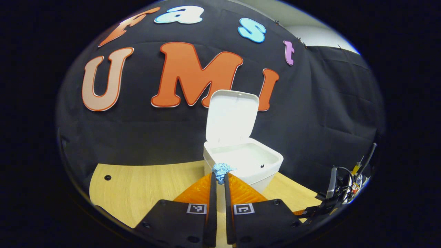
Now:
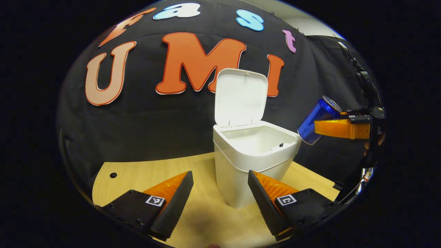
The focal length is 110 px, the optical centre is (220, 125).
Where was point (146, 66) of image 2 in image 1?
[142, 77]
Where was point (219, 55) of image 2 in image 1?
[215, 70]
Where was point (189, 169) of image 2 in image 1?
[179, 175]
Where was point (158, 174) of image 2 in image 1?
[151, 179]
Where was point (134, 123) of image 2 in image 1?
[129, 132]
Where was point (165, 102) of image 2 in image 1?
[160, 113]
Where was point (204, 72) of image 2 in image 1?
[199, 87]
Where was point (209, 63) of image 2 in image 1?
[204, 78]
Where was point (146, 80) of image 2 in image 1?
[143, 91]
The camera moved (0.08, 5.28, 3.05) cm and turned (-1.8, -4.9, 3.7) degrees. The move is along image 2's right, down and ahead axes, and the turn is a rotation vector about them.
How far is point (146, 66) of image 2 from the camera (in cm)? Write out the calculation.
Same point in image 1: (142, 77)
Lens distortion: too large to triangulate
Estimated depth: about 27.5 cm
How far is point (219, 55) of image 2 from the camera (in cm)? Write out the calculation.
Same point in image 1: (215, 70)
Lens distortion: too large to triangulate
Estimated depth: about 37.6 cm
